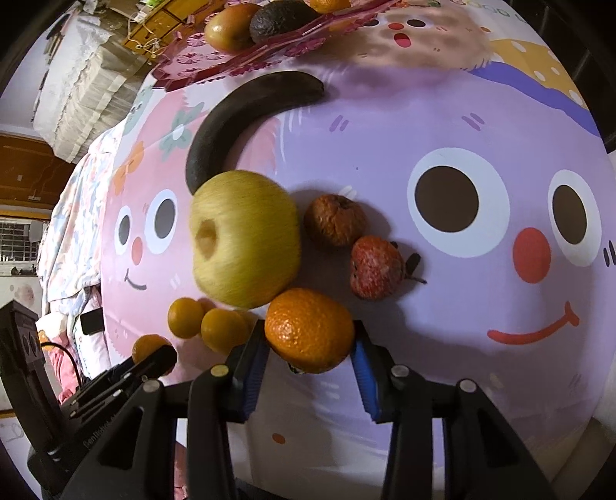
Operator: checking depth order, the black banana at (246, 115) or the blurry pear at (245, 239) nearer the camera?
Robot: The blurry pear.
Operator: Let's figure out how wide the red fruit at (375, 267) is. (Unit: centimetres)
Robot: 2.6 centimetres.
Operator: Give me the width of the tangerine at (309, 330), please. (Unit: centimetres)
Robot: 4.4 centimetres.
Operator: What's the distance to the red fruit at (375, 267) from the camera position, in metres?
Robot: 0.105 metres.
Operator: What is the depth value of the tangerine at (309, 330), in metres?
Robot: 0.098 metres.
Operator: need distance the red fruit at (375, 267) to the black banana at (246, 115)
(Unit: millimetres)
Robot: 146 millimetres.
